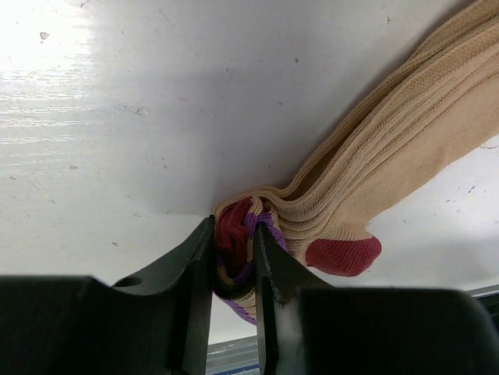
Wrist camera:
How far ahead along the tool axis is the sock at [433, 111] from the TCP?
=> 3.2 centimeters.
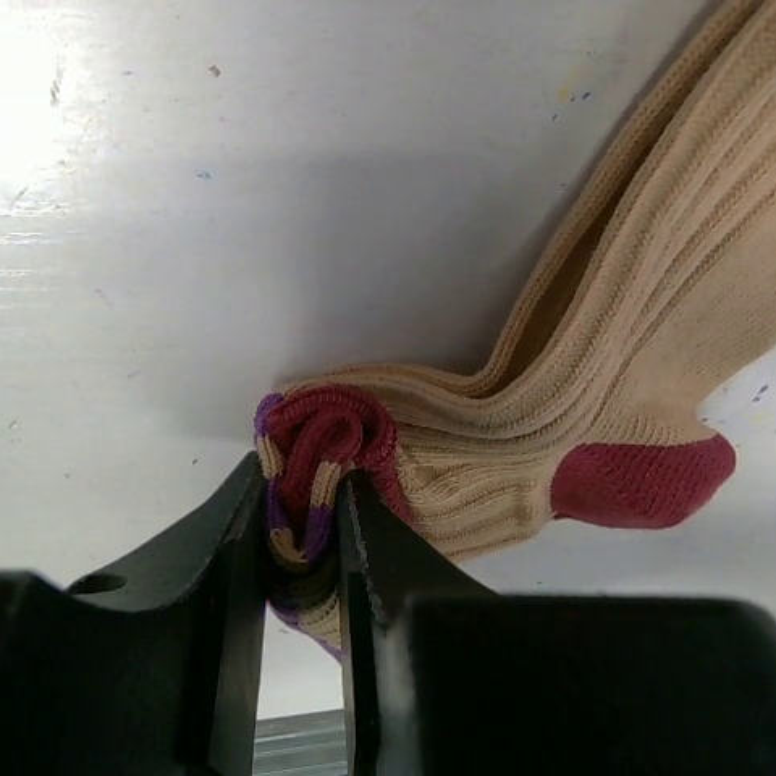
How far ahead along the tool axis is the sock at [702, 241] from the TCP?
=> 2.5 centimeters.
